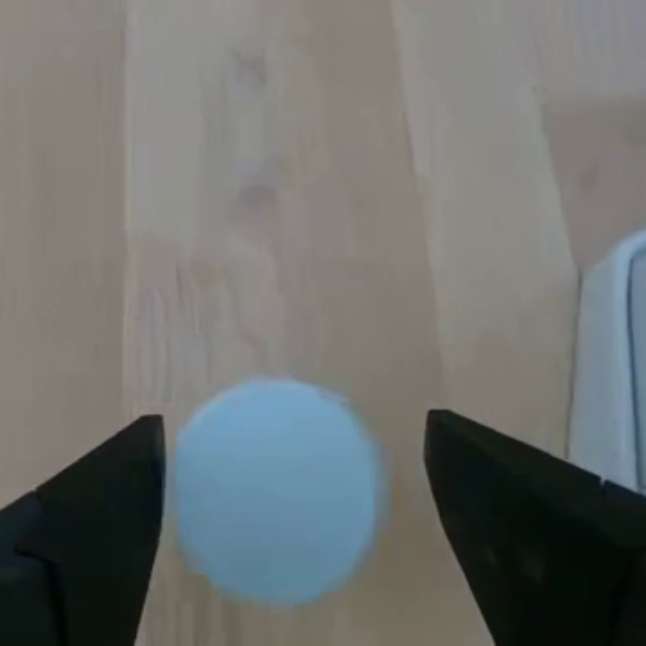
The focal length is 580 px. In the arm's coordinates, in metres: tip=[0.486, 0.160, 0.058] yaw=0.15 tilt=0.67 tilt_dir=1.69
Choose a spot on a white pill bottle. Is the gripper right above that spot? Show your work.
White pill bottle: at (277, 485)
Where the gripper would land: (291, 430)
Gap right in the image ≈ -0.005 m
Gap up in the image ≈ -0.011 m
Image right, in the arm's axes = (cos(yaw), sin(yaw)) = (cos(0.15), sin(0.15)) = (0.989, 0.149)
Image up, in the arm's axes = (-sin(yaw), cos(yaw)) = (-0.149, 0.989)
Move = gap right × image right + gap up × image up = -0.005 × (0.989, 0.149) + (-0.011) × (-0.149, 0.989) = (-0.003, -0.012) m
New position = tip + move = (0.486, 0.160) + (-0.003, -0.012) = (0.483, 0.148) m
Length of the move = √((-0.003)² + (-0.012)²) = 0.012 m
Lined up (within 0.02 m)? 0.012 < 0.02, so yes
